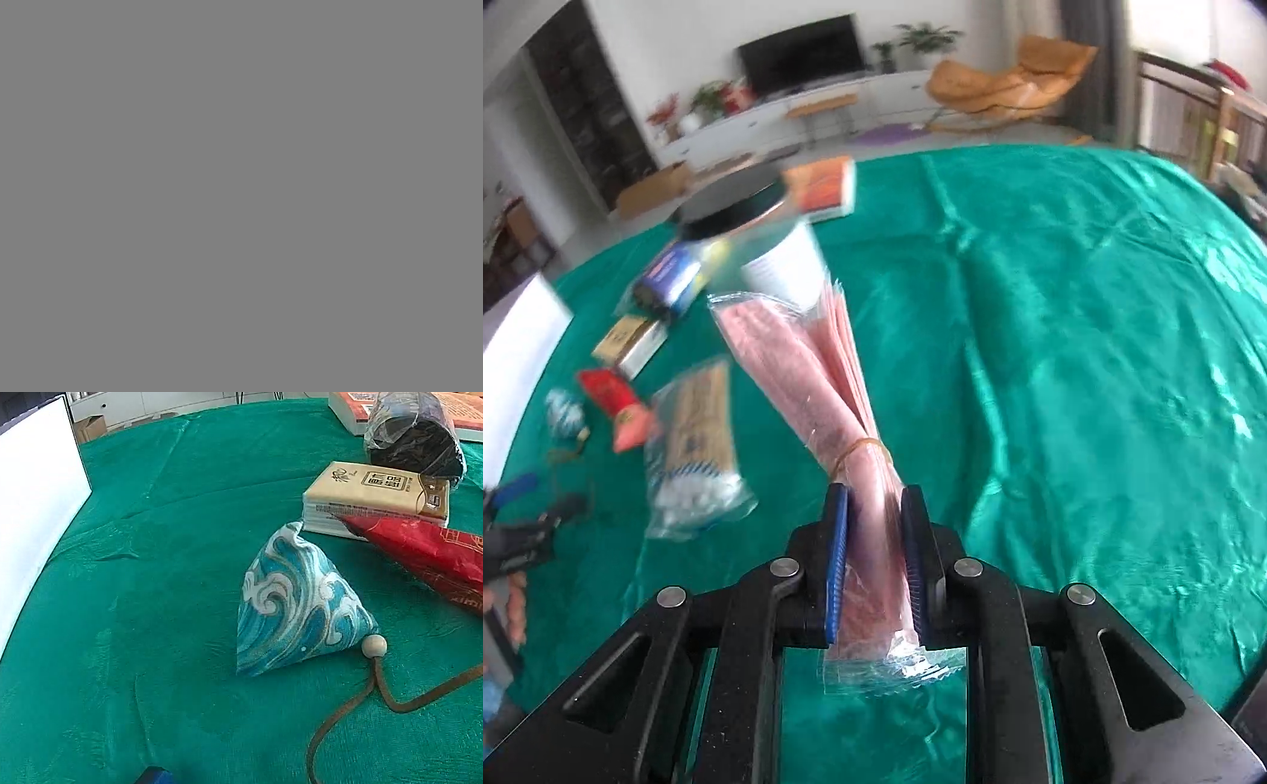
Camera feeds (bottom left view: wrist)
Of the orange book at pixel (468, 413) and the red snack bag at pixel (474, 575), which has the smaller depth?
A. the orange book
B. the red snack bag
B. the red snack bag
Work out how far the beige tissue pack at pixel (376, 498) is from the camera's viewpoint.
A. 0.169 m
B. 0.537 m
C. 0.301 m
A. 0.169 m
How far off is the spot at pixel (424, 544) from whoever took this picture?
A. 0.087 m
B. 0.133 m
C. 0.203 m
B. 0.133 m
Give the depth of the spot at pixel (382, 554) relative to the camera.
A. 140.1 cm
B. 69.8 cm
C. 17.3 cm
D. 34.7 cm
C. 17.3 cm
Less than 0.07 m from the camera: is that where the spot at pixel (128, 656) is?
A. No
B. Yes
A. No
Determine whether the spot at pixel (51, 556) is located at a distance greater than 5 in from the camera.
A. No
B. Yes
B. Yes
